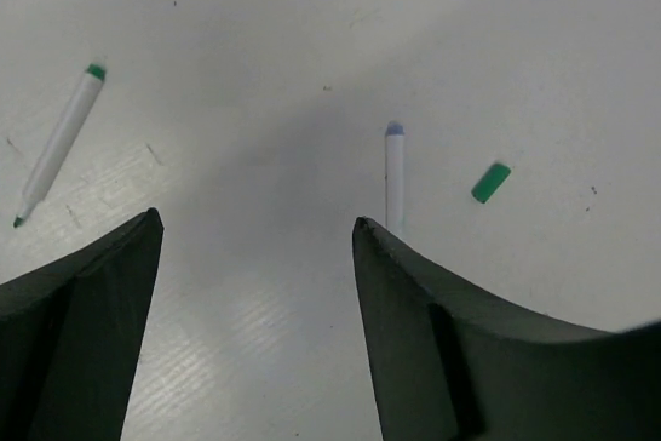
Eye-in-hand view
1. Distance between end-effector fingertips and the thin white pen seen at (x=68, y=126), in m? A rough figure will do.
0.20
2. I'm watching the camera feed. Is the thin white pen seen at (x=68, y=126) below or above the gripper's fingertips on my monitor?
above
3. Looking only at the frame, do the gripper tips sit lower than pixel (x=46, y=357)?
no
